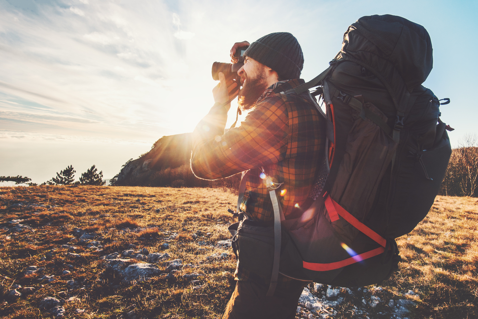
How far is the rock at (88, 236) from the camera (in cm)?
446.1
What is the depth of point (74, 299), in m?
2.602
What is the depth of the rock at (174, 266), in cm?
344.6
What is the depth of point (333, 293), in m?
2.914
